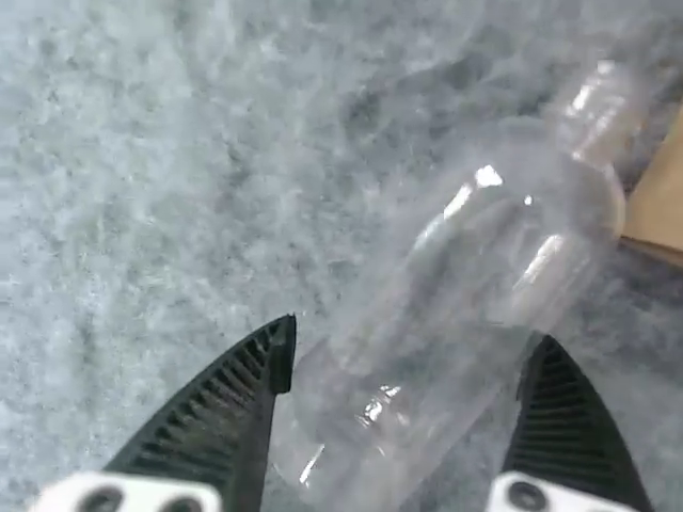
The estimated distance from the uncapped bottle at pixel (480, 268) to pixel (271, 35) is 9.7 cm.
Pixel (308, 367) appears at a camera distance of 15.8 cm.
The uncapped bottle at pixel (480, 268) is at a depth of 14.1 cm.
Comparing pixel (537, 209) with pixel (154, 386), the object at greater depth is pixel (154, 386).
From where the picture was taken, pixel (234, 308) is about 16.5 cm away.
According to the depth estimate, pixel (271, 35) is 15.2 cm from the camera.
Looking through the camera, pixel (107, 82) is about 16.8 cm away.
